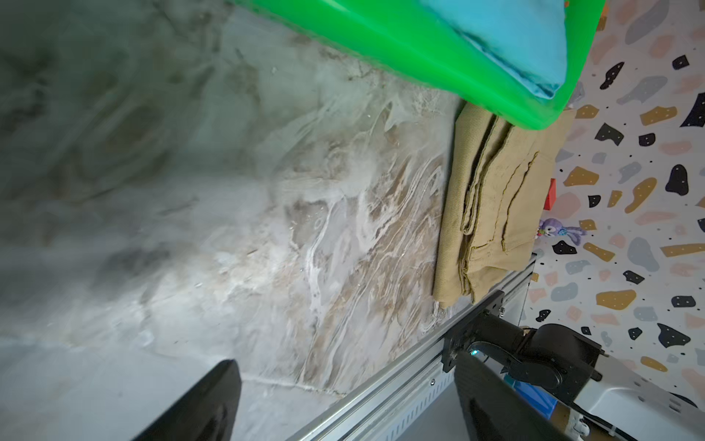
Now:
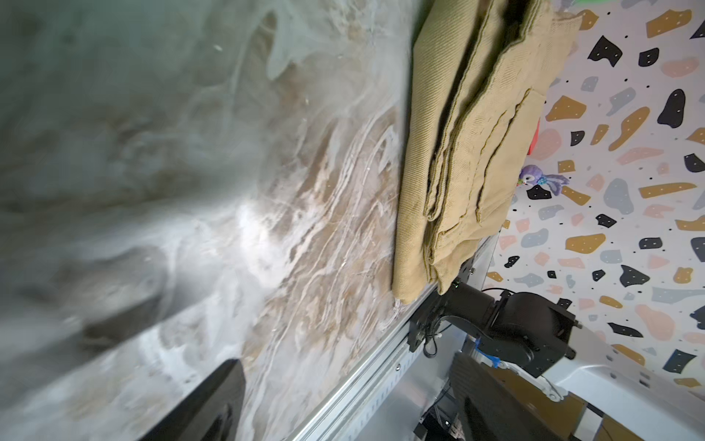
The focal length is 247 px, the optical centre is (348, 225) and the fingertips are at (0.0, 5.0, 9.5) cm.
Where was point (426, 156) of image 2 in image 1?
[463, 186]
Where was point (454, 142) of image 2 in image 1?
[482, 179]
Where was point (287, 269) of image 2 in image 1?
[373, 242]
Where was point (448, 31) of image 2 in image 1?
[478, 113]
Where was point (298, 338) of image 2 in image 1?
[369, 300]
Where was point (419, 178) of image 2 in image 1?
[458, 202]
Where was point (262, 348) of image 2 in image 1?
[350, 296]
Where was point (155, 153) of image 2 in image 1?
[338, 157]
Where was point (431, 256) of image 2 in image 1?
[465, 266]
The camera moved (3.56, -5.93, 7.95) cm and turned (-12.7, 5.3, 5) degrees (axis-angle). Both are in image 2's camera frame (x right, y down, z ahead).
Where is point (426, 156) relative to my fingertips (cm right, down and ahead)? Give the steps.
In image 1: (463, 186)
Lens distortion: small
Without the rotation = (463, 186) rotated by (12.7, -5.3, -5) degrees = (436, 120)
Parallax in y = 120 − 156 = -36 px
Pixels from centre = 120 − 225 = -105 px
Depth = (focal length × move down − pixels from centre × move ahead) / parallax = (247 × (-5.93) − (-105) × 7.95) / (-36) = (-1464.71 − (-834.75)) / (-36) = -629.96 / (-36) = 17.5 cm
Right of the camera ≈ 5.5 cm
Down from the camera ≈ -4.6 cm
Offset = (right, down, depth) − fingertips = (5.5, -4.6, 17.5) − (0.0, 5.0, 9.5) = (5.5, -9.6, 8.0) cm
Between the fingers? no
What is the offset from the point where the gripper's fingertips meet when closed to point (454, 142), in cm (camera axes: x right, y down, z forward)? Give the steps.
In image 1: (482, 179)
Lens distortion: small
Without the rotation = (482, 179) rotated by (12.7, -5.3, -5) degrees = (455, 111)
Parallax in y = 111 − 142 = -31 px
Pixels from centre = 111 − 225 = -114 px
Depth = (focal length × move down − pixels from centre × move ahead) / parallax = (247 × (-5.93) − (-114) × 7.95) / (-31) = (-1464.71 − (-906.3)) / (-31) = -558.41 / (-31) = 18.0 cm
Right of the camera ≈ 7.7 cm
Down from the camera ≈ -5.6 cm
Offset = (right, down, depth) − fingertips = (7.7, -5.6, 18.0) − (0.0, 5.0, 9.5) = (7.7, -10.6, 8.5) cm
Between the fingers? no
